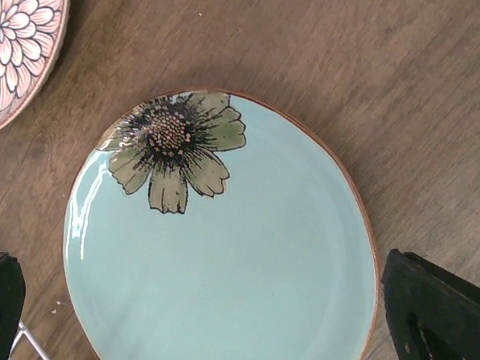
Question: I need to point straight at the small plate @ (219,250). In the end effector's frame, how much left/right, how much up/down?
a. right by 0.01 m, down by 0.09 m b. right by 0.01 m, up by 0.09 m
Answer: a

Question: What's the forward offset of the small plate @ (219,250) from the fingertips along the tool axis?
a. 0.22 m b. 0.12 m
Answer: b

